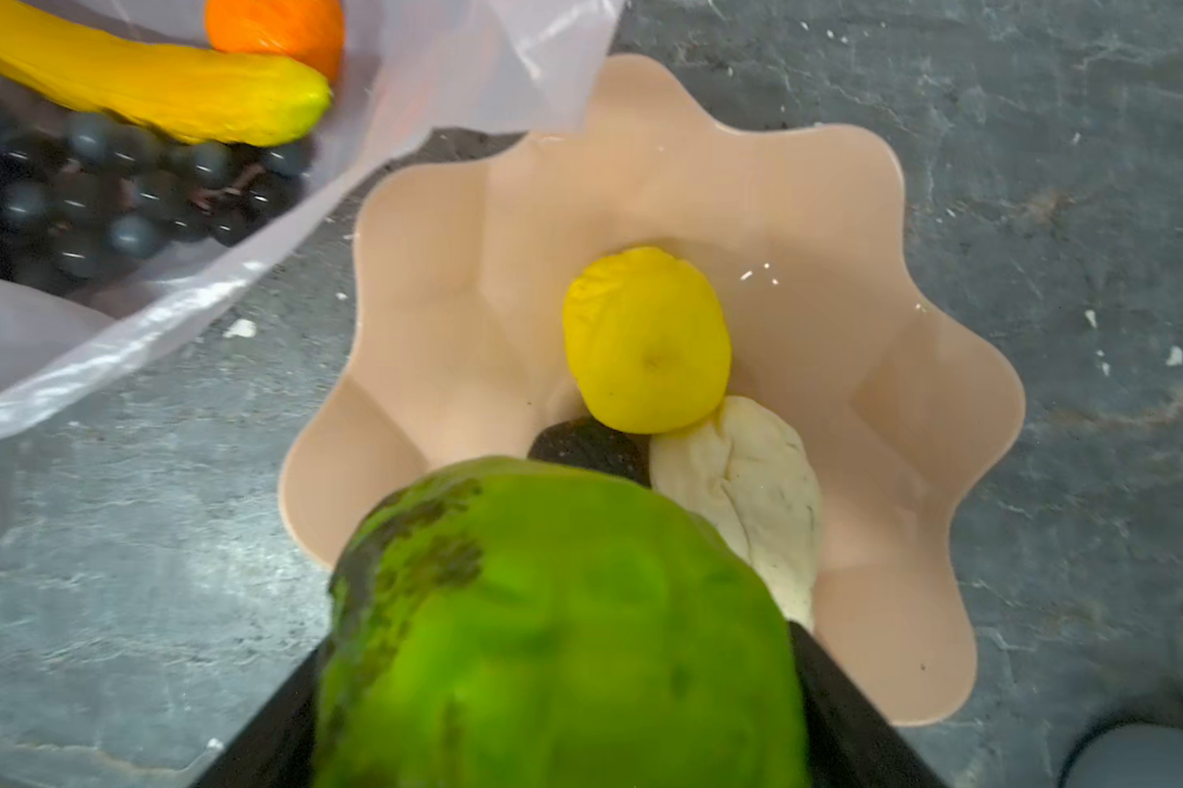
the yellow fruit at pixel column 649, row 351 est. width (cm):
5.7
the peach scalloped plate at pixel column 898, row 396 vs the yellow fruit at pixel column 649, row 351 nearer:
yellow fruit
